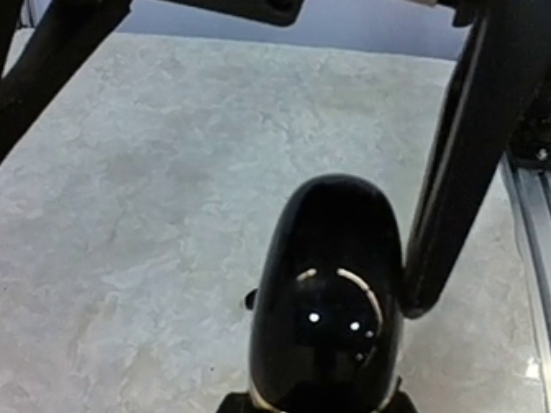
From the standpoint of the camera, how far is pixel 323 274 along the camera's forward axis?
0.270ft

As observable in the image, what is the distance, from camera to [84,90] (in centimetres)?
65.0

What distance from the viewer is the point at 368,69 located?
2.277 feet

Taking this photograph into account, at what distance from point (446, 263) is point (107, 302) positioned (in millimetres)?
361

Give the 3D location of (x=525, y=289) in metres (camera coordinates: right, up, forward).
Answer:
(0.195, -0.070, 0.410)

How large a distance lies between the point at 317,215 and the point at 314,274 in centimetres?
1.5

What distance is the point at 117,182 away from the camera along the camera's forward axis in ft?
1.697

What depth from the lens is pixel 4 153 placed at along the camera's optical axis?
0.113m

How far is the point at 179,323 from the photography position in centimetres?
39.4

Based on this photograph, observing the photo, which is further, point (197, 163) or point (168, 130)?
point (168, 130)

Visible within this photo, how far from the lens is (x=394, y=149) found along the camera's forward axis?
0.557m

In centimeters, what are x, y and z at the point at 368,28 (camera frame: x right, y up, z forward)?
(13.4, 25.7, 77.4)

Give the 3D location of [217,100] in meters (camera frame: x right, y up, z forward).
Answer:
(-0.067, 0.121, 0.632)

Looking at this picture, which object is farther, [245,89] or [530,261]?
[245,89]

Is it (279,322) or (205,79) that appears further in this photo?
(205,79)

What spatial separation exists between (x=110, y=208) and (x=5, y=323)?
0.146 meters

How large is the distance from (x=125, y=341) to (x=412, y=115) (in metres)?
0.399

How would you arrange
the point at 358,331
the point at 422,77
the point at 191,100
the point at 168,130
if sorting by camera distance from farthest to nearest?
the point at 422,77, the point at 191,100, the point at 168,130, the point at 358,331

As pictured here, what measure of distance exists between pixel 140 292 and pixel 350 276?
357 mm

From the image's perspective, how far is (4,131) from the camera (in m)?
0.113

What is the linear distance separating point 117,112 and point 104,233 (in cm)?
19.8

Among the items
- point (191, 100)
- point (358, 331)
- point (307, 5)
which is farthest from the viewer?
point (307, 5)

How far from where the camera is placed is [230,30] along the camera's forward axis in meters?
0.808
